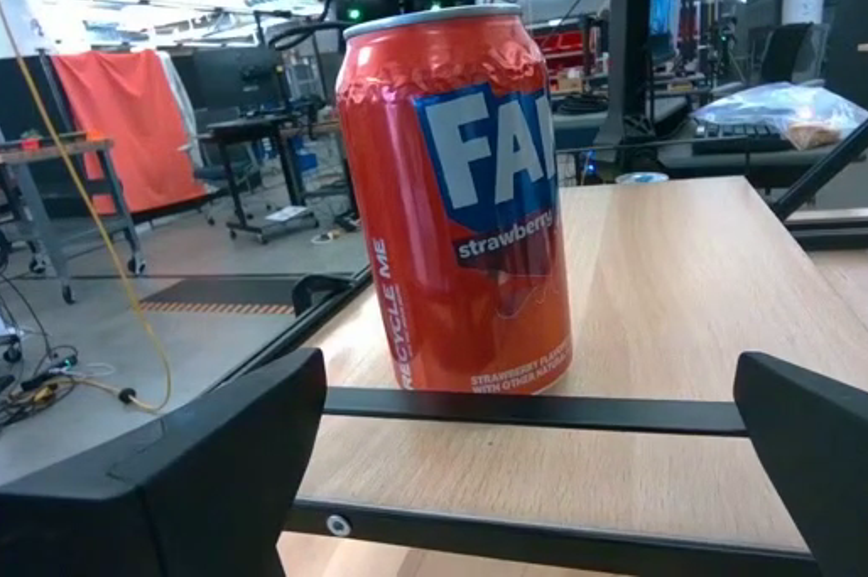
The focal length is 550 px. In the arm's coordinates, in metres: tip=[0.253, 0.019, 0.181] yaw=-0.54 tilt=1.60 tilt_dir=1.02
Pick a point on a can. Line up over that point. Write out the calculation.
Can: pixel (453, 198)
Going straight down, the gripper lands at: (551, 571)
Offset right in the image ≈ -0.015 m
Offset up in the image ≈ 0.055 m
Image right, in the arm's axes = (cos(yaw), sin(yaw)) = (cos(-0.54), sin(-0.54)) = (0.858, -0.514)
Image up, in the arm's axes = (-sin(yaw), cos(yaw)) = (0.514, 0.858)
Move = offset right * image right + offset up * image up = -0.015 * (0.858, -0.514) + 0.055 * (0.514, 0.858) = (0.015, 0.055) m
Target = tip + move = (0.253, 0.019) + (0.015, 0.055) = (0.268, 0.074) m
Distance to move = sqrt(0.015^2 + 0.055^2) = 0.057 m
Already lined up (within 0.02 m)? 0.057 >= 0.02, so no
